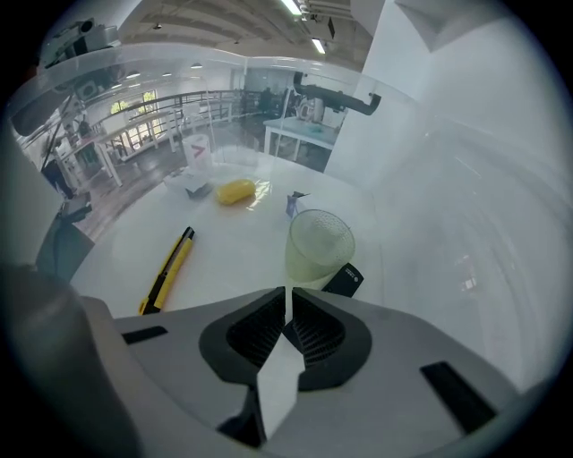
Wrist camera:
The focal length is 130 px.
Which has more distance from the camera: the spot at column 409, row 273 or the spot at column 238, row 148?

the spot at column 238, row 148

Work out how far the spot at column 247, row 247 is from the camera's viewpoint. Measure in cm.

about 23.1 centimetres

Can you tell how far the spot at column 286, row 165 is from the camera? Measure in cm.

about 45.2 centimetres

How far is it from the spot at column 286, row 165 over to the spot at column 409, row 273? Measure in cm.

about 45.4 centimetres

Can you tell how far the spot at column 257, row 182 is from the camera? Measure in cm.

about 35.6 centimetres

